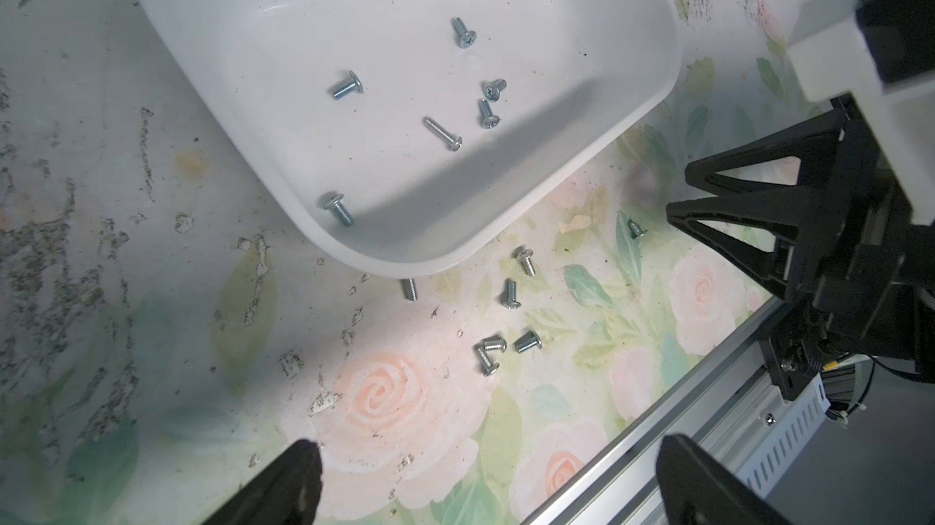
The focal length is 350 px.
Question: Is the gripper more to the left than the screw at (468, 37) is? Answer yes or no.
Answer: no

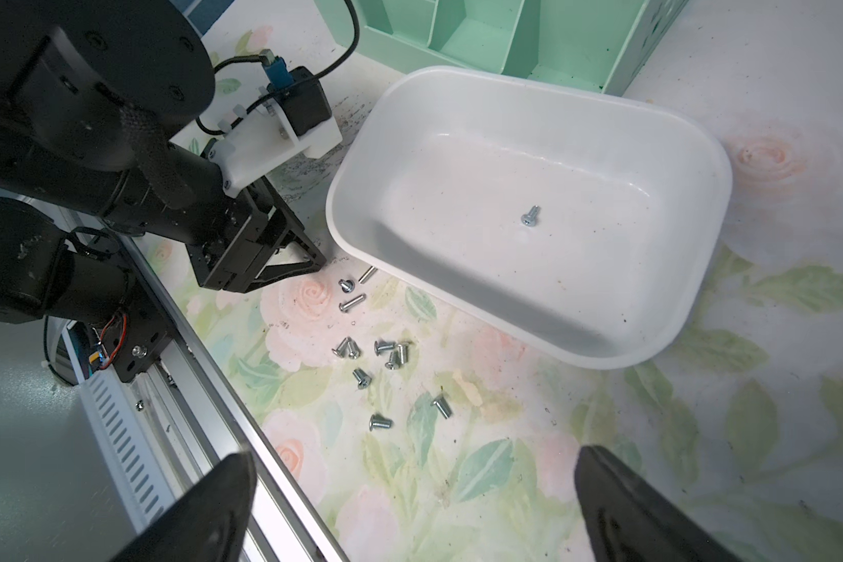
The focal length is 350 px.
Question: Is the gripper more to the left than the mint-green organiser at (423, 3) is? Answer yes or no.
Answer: yes

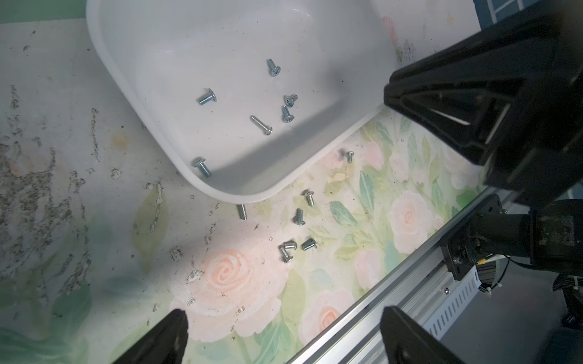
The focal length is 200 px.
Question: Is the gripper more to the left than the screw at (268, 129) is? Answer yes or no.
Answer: no

